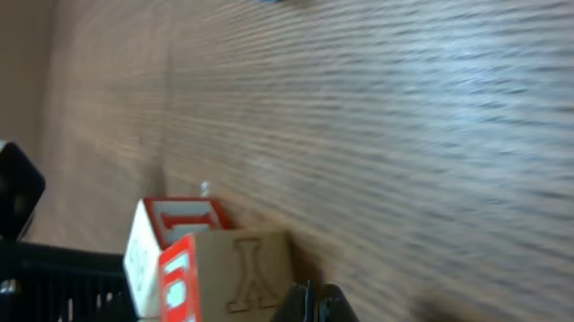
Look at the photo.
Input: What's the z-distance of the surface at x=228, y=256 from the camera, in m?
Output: Depth: 0.127 meters.
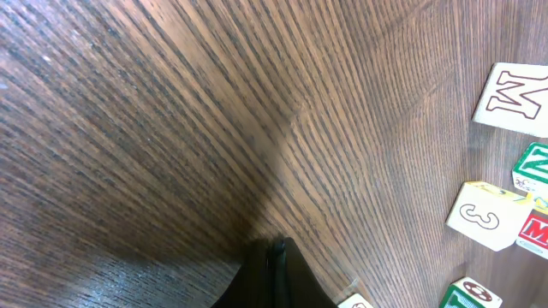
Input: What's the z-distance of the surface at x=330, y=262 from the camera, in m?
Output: Depth: 0.123 meters.
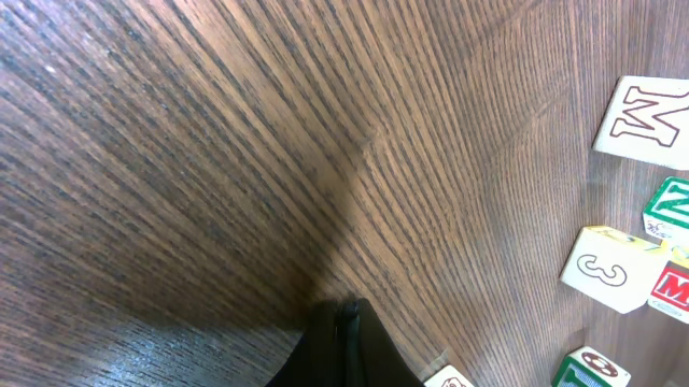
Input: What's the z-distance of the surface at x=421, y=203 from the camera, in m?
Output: Depth: 0.101 meters.
